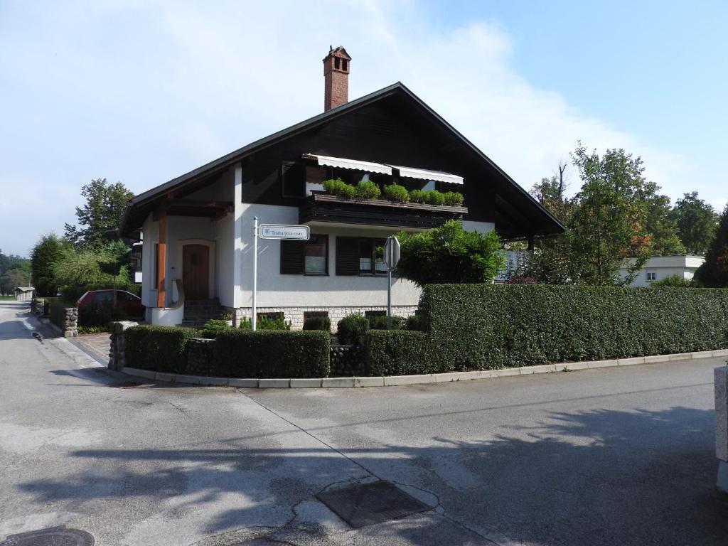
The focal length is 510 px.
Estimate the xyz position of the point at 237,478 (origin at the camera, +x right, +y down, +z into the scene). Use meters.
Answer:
(-1.26, 2.06, 5.08)

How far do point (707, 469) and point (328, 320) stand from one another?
12.1 m

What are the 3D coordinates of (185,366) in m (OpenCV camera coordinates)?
(-3.70, 1.93, 10.51)

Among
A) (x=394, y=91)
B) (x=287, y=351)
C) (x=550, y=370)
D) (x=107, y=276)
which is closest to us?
(x=287, y=351)

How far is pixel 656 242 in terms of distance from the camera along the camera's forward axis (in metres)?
48.2

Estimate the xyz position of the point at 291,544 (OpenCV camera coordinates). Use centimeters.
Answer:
(-54, 202, 379)

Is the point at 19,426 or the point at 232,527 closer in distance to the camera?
the point at 232,527

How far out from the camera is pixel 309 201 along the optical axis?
16.1 m

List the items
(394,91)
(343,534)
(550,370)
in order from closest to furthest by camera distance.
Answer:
(343,534)
(550,370)
(394,91)

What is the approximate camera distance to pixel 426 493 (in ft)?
15.7

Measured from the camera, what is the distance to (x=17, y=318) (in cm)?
3047

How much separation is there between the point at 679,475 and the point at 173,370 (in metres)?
8.98

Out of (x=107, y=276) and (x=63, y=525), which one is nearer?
(x=63, y=525)

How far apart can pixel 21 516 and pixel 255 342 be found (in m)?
5.84

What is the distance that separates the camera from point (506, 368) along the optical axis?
11.7 m

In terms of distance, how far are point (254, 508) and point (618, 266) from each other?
18.7m

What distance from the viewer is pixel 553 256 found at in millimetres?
20359

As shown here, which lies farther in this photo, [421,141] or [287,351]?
[421,141]

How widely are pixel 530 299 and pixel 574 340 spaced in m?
1.79

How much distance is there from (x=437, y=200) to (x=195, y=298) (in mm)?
9565

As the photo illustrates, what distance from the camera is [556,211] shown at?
3303 centimetres

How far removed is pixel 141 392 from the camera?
9.37 metres

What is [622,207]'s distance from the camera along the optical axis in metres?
19.3
